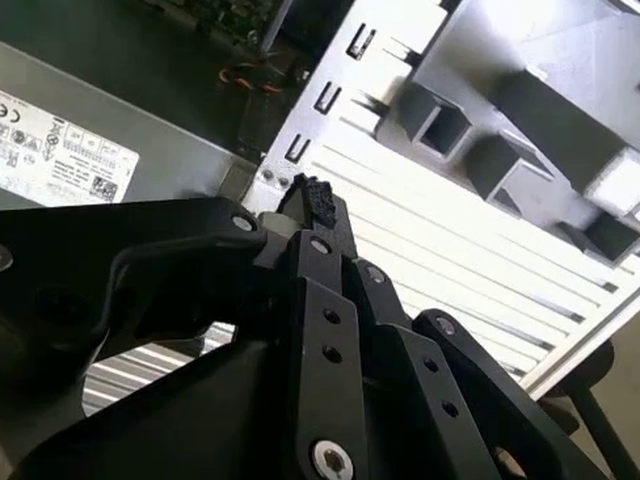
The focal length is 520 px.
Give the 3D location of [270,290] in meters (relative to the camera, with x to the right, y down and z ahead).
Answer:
(-0.010, 0.010, 0.107)

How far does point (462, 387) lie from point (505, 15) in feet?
0.959

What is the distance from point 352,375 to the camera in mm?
80

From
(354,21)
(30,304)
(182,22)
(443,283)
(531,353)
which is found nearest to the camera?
(30,304)

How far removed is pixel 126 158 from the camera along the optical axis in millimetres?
208

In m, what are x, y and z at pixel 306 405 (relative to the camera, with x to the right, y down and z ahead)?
(-0.002, 0.022, 0.069)

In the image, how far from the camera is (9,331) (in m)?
0.062

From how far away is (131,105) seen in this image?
19.7 centimetres

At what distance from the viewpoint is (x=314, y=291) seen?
9.5cm

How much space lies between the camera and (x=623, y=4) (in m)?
0.312

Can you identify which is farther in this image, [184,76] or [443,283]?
[443,283]

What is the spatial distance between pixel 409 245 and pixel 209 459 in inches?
14.72

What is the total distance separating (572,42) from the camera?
0.336 m

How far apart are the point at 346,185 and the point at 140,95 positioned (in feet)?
0.685

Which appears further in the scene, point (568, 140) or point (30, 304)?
point (568, 140)

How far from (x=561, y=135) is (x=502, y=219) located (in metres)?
0.142

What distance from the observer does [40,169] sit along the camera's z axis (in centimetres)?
21.0

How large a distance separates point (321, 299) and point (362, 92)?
0.935ft

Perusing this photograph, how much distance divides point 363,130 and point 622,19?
6.91 inches

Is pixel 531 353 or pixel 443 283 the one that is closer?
pixel 443 283

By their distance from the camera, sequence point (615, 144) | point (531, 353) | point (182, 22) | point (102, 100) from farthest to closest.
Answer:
point (531, 353)
point (182, 22)
point (615, 144)
point (102, 100)

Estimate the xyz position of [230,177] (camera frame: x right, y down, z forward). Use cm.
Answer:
(-3.7, -2.6, 21.4)

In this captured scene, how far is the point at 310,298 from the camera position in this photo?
92 mm
